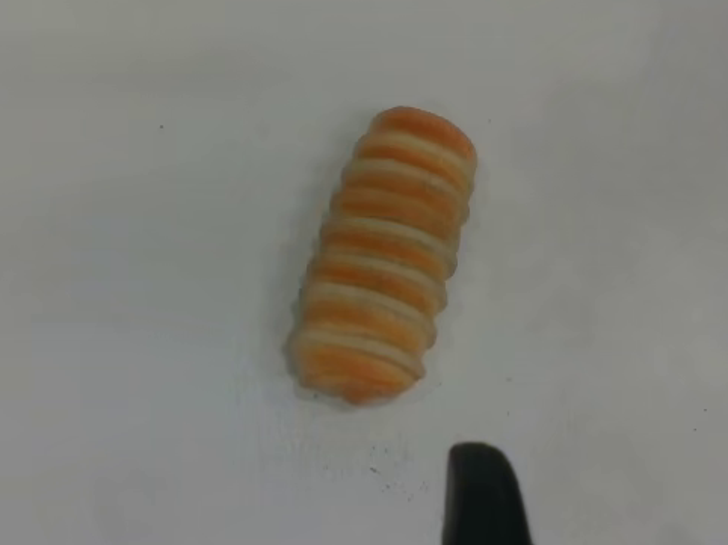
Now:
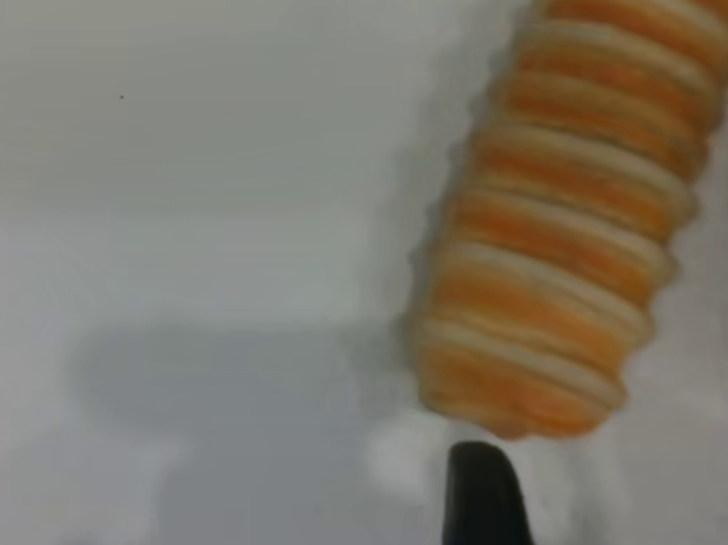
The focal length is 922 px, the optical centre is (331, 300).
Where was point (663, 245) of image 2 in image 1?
[437, 282]
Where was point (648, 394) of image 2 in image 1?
[447, 382]
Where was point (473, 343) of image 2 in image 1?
[326, 339]
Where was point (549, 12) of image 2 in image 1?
[359, 156]
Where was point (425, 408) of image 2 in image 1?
[302, 394]
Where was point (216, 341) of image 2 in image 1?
[168, 363]
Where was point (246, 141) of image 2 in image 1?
[182, 242]
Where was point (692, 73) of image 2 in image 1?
[441, 183]
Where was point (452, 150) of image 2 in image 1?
[312, 242]
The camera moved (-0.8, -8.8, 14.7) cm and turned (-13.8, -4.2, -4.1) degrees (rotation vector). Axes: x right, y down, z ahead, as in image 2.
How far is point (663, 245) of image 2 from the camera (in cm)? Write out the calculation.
Same point in image 1: (437, 282)
Lens distortion: small
With the camera's turn undone = (437, 282) rotated by (13.8, 4.2, 4.1) degrees = (521, 64)
Parallax in y = 64 - 245 = -181 px
Pixels from centre = 64 - 300 = -236 px
Depth = (focal length × move down - pixels from centre × move ahead) / parallax = (922 × (-8.8) - (-236) × 14.7) / (-181) = (-8113.6 - (-3469.2)) / (-181) = -4644.4 / (-181) = 25.7 cm
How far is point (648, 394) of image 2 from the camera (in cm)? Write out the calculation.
Same point in image 1: (447, 382)
Lens distortion: small
With the camera's turn undone = (447, 382) rotated by (13.8, 4.2, 4.1) degrees = (519, 169)
Parallax in y = 169 - 394 = -225 px
Pixels from centre = 169 - 300 = -131 px
Depth = (focal length × move down - pixels from centre × move ahead) / parallax = (922 × (-8.8) - (-131) × 14.7) / (-225) = (-8113.6 - (-1925.7)) / (-225) = -6187.9 / (-225) = 27.5 cm
